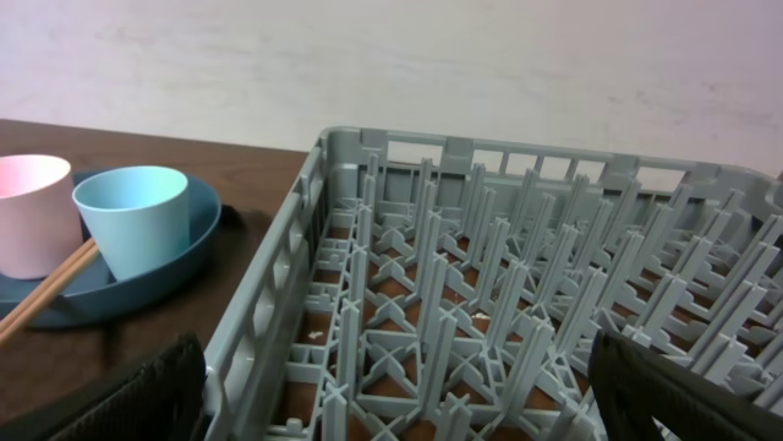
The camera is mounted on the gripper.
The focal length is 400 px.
If the gripper shifted slightly left, as seen from its camera, would its distance to the blue cup at (x=131, y=197) become smaller or larger?
(A) larger
(B) smaller

(B) smaller

Should the gripper head left in the camera's view if it wants to get sideways closer to the blue cup at (x=131, y=197)?
(A) no
(B) yes

(B) yes

If this photo were placed immediately to the right of another photo, would the pink cup at (x=39, y=213) be closer to the join than to this photo's outer edge?
(A) no
(B) yes

(B) yes

To get the blue plate at (x=99, y=298) centred in the shot as soon as possible, should the camera turn right or left?
(A) right
(B) left

(B) left

